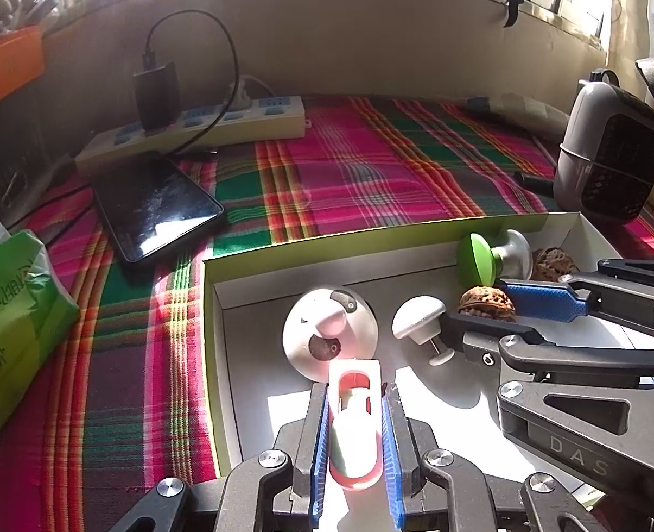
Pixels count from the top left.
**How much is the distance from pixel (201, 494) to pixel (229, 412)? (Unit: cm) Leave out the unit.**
5.3

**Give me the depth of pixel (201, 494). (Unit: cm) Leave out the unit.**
6.5

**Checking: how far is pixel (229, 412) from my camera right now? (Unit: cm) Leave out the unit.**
11.8

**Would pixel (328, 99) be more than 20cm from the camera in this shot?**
Yes.

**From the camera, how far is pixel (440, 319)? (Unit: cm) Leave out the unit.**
14.2

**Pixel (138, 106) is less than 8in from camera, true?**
No.

